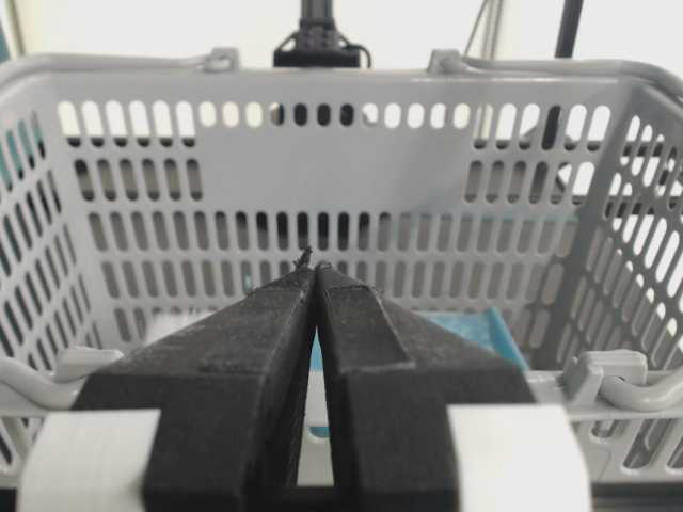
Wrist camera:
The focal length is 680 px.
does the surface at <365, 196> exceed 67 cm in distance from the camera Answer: No.
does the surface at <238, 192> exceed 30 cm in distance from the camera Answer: Yes.
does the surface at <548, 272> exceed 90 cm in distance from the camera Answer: No.
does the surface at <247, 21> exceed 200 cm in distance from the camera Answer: No.
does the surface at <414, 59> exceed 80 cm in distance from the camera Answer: Yes.
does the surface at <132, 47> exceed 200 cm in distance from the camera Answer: No.
